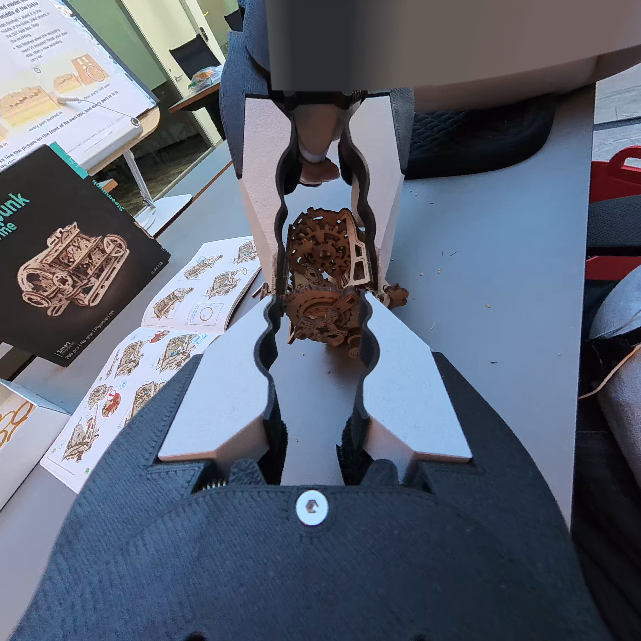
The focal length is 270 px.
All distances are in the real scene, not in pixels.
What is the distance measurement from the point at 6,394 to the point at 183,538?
48.3 centimetres

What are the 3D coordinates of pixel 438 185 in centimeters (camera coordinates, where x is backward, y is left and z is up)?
(-27.2, -11.9, 13.7)

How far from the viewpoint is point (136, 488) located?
57mm

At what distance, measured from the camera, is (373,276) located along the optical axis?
0.153 meters

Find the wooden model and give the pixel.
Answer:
[326, 277]

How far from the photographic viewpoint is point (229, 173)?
559 mm

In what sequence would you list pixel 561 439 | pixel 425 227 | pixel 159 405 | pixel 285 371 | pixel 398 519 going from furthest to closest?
1. pixel 425 227
2. pixel 285 371
3. pixel 561 439
4. pixel 159 405
5. pixel 398 519

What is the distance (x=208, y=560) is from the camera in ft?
0.144

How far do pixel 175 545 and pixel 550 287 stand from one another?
216 mm

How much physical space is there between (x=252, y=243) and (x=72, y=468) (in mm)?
281

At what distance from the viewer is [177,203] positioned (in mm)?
555

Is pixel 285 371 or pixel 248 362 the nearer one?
pixel 248 362

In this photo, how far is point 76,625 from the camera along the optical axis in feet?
0.125

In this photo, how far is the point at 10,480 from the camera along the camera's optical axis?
236 mm

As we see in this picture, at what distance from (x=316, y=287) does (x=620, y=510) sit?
0.245m

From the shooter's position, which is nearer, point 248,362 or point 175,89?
point 248,362

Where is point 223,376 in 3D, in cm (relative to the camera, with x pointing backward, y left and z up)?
(-8.4, 3.0, -1.8)

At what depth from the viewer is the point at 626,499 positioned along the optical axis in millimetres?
175
